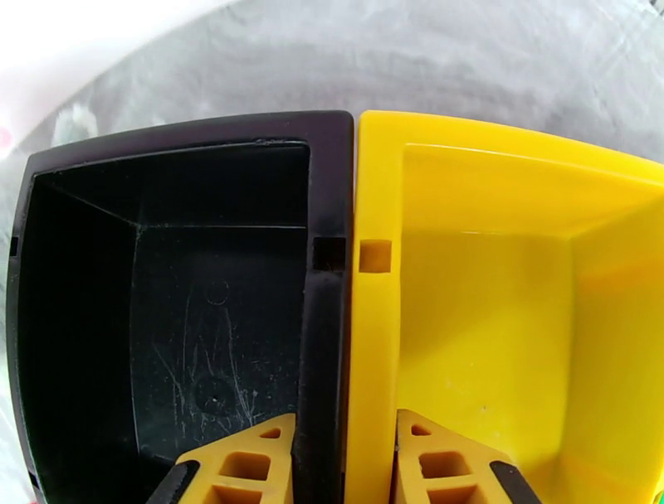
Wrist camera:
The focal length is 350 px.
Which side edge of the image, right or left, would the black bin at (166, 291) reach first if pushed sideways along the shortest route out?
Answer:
left
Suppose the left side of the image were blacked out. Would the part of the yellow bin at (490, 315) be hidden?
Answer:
no
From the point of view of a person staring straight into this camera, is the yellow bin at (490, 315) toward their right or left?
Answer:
left
